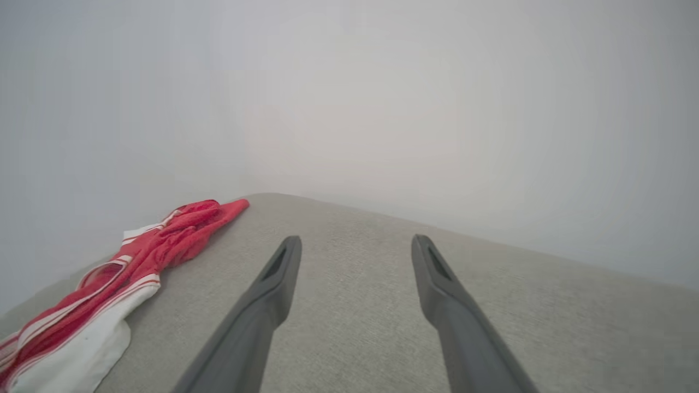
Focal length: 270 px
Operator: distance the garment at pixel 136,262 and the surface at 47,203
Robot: 632 mm
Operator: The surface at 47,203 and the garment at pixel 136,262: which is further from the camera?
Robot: the surface at 47,203
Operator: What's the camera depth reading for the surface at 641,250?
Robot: 395 mm
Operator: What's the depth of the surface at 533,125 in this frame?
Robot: 423 mm
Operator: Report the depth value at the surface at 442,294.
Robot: 76 mm
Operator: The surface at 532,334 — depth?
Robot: 236 mm
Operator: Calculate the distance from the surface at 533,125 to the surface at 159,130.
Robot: 962 mm
